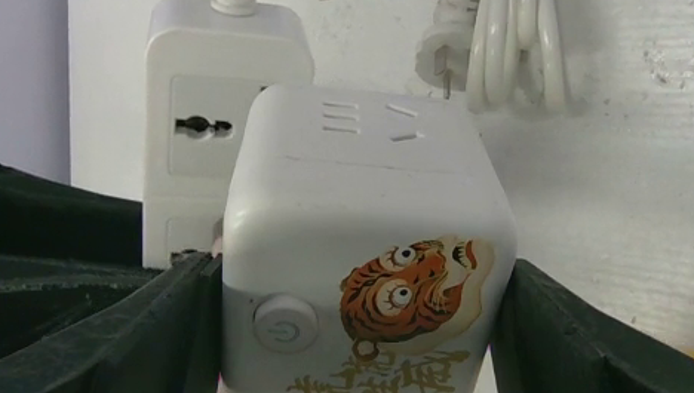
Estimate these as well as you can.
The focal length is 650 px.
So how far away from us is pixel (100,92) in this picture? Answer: 62.1 cm.
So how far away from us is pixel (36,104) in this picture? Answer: 68.3 cm.
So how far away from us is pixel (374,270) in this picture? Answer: 11.8 cm.
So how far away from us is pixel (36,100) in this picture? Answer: 68.2 cm.
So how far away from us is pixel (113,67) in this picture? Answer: 59.6 cm.
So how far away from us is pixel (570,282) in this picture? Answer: 28.3 cm.
